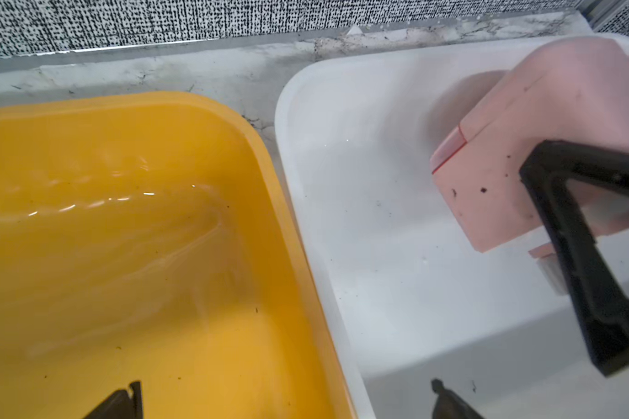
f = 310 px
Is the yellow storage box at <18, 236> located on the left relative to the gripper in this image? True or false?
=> True.
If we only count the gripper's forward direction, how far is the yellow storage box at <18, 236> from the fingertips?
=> 0.105 metres.
